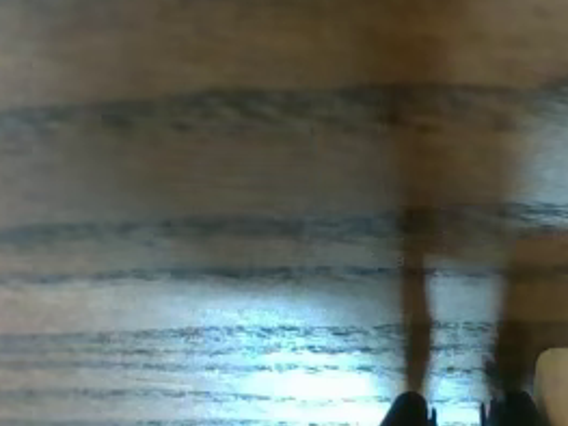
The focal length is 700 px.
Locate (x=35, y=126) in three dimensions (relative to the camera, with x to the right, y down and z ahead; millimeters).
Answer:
(-26, -10, 85)

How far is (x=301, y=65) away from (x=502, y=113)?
2.2 cm

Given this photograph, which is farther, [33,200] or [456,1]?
[33,200]

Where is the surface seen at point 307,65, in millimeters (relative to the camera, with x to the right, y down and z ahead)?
(3, -16, 75)

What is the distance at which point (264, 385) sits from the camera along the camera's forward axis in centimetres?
10.1

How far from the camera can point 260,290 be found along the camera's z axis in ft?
0.303

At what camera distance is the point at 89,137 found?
0.085 m

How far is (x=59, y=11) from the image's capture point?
0.077m

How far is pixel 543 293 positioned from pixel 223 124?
1.74 inches

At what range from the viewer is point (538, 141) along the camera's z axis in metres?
0.075

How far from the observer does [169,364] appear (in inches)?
4.00

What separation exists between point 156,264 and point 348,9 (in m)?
0.041

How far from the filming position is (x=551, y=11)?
67mm

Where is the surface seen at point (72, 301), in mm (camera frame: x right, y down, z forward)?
(-26, 11, 98)

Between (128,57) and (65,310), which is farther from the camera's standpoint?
(65,310)

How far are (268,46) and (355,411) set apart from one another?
5.4 cm

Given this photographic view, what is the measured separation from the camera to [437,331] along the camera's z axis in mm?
91

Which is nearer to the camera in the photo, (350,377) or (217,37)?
(217,37)

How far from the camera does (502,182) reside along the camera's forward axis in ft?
0.257
